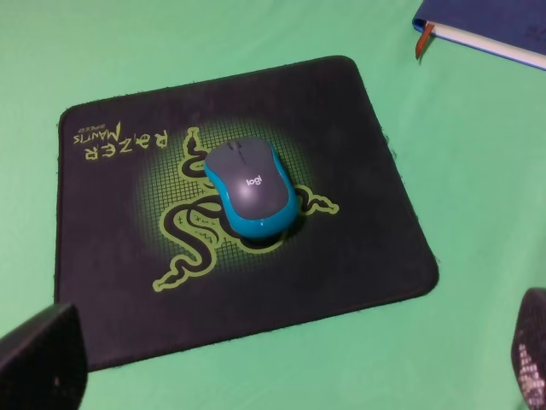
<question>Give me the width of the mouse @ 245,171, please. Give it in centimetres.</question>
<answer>5.1 cm</answer>
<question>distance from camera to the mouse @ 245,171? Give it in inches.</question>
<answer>14.6 in</answer>
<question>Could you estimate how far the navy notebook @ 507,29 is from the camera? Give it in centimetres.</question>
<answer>45.5 cm</answer>
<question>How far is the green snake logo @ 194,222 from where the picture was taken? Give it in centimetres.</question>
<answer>39.1 cm</answer>
